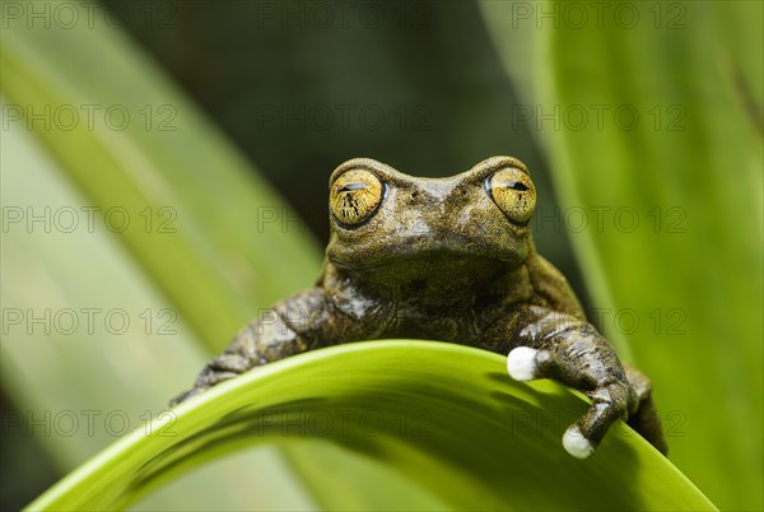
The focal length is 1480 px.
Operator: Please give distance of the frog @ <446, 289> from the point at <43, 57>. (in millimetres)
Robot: Looks like 83 millimetres.
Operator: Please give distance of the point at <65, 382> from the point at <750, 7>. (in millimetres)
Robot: Looks like 99 millimetres.
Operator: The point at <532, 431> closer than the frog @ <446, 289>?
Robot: Yes
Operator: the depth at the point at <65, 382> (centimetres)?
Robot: It's roughly 19.6 centimetres from the lens.
